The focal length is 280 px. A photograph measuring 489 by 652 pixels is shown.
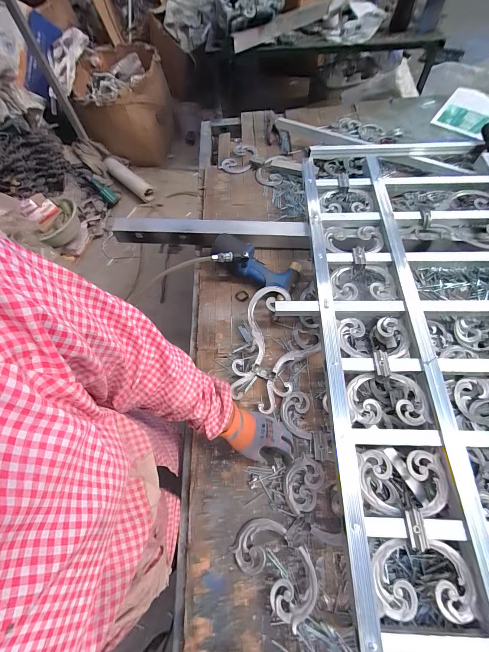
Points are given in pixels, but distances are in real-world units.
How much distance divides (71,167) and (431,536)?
2402mm

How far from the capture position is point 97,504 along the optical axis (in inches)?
8.78

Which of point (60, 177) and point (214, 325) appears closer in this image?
point (214, 325)

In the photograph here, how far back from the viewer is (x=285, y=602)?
18.45 inches

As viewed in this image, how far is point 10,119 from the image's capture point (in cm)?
156.8

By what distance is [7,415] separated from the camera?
17.0 centimetres

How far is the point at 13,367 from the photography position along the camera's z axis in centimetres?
17.0

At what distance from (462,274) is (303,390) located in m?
0.53

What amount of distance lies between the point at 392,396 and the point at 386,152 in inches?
30.08

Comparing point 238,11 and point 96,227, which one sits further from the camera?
point 96,227

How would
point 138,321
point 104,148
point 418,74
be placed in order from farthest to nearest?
point 104,148
point 418,74
point 138,321

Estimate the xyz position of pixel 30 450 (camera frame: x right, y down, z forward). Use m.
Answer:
(-0.136, 0.079, 0.179)

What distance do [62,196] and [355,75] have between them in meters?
2.25

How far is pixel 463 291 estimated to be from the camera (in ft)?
2.39

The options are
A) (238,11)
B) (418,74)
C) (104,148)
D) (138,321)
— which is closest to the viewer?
(138,321)

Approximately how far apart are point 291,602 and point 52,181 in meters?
2.30

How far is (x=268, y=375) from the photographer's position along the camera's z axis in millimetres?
657

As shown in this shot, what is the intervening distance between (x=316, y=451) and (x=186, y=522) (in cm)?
28.9

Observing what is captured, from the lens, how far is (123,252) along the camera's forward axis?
179.4cm

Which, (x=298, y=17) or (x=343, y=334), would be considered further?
(x=298, y=17)

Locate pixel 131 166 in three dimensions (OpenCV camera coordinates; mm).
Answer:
(-852, -1202, 2131)

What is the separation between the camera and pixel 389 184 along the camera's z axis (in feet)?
2.64

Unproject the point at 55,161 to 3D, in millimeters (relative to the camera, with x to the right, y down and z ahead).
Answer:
(-1178, -1025, 1768)
